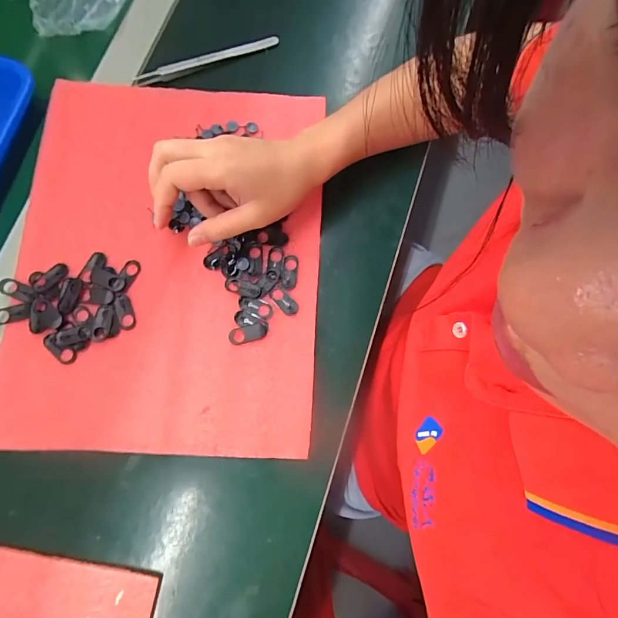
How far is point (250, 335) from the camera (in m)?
0.332
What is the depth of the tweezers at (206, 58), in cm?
39.5
